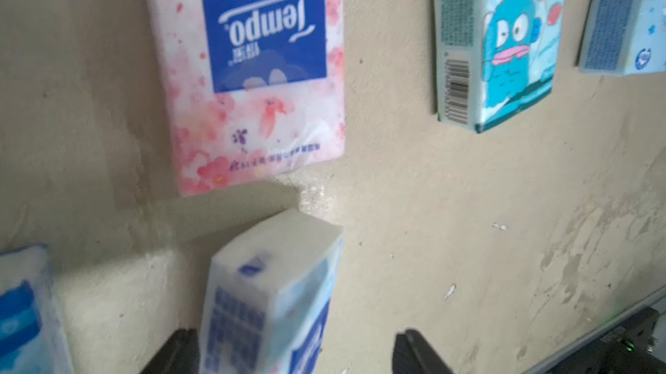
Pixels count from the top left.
Question: State the gripper-frame displacement from the fingertips to the pink packet near (265, 331). Measure in centimeters. Answer in JSON. Use signs: + is right and down and forward.
Answer: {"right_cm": -0.9, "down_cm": -0.5, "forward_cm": 0.1}

